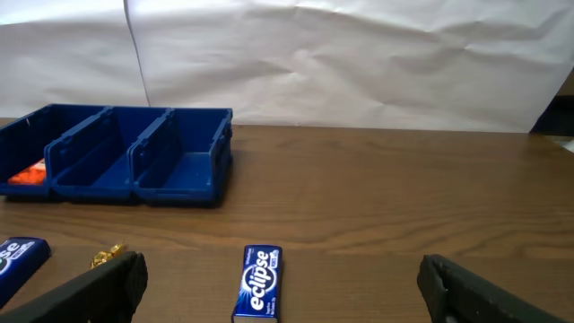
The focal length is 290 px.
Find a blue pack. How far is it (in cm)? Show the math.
Position in the image: (257, 301)
Edge pixels: (240, 283), (279, 285)
Size in the image = √((279 − 240)² + (285 − 283)²) = 39 px
True size ≈ 3.3 cm
Depth = focal length × true size / size in the image = 290 × 3.3 / 39 = 24.5 cm
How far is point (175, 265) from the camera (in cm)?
30.1
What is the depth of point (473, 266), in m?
0.308
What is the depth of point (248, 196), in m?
0.405
